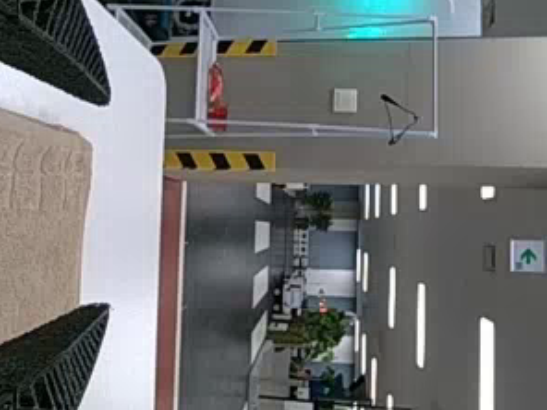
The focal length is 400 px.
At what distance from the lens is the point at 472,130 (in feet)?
6.647

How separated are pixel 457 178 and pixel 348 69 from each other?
96.3cm

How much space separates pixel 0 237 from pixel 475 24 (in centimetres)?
237.2

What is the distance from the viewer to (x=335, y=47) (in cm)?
213.6

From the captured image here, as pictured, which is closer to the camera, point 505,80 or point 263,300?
point 505,80

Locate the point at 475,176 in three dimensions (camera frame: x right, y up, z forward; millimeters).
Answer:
(1160, 164, 2301)

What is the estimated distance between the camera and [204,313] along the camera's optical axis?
3.888 m

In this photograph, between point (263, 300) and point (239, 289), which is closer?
point (239, 289)

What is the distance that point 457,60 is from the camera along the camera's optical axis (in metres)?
2.060

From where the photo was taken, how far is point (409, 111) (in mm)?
1934

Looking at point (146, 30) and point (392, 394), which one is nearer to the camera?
point (146, 30)

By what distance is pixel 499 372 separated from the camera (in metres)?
3.564

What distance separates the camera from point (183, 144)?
218.2 centimetres

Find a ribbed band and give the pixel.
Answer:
(6,168)

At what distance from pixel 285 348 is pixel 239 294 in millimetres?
3988

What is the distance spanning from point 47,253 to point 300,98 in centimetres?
194.5

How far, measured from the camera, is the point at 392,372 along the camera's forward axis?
8.279 metres

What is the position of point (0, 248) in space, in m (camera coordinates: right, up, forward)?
(-0.192, -0.031, 0.277)
